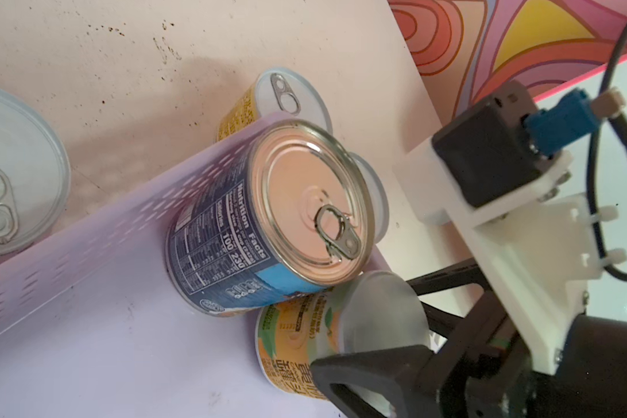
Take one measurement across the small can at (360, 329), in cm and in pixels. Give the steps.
True span ≈ 11.0 cm
Edge pixels: (260, 365), (422, 308)
Span in pixels = √((422 − 260)² + (365 − 308)²) = 172 px
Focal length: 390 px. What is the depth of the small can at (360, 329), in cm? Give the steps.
Depth = focal length × true span ÷ span in pixels = 390 × 11.0 ÷ 172 = 24.9 cm
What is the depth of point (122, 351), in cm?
23.0
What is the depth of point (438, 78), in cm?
62.7
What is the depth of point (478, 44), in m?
0.577
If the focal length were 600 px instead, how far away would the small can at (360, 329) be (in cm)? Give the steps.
Depth = focal length × true span ÷ span in pixels = 600 × 11.0 ÷ 172 = 38.4 cm
